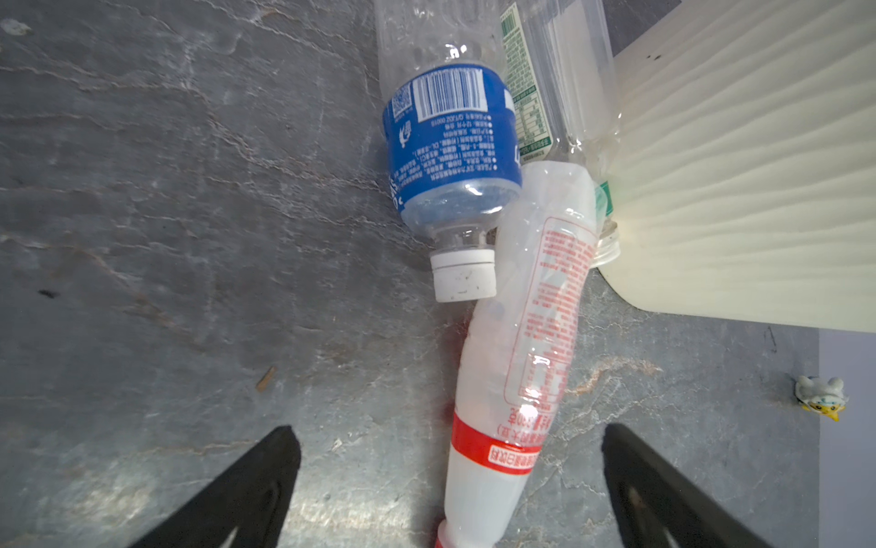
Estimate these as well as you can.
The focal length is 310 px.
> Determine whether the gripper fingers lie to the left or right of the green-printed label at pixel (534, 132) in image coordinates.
Left
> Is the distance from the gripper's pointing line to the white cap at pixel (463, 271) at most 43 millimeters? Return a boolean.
True
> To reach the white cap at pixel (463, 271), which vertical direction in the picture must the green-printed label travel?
Down
